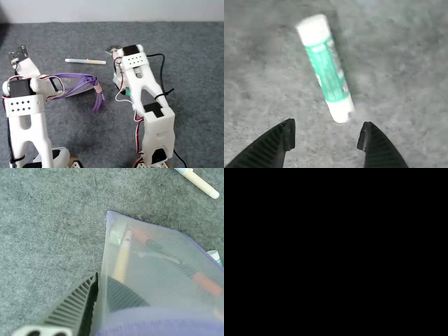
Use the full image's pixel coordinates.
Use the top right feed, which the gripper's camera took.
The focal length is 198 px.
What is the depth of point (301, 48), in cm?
14.8
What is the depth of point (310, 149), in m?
0.203
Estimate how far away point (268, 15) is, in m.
0.137
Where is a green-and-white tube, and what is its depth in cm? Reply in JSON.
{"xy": [326, 74], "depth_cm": 14.5}
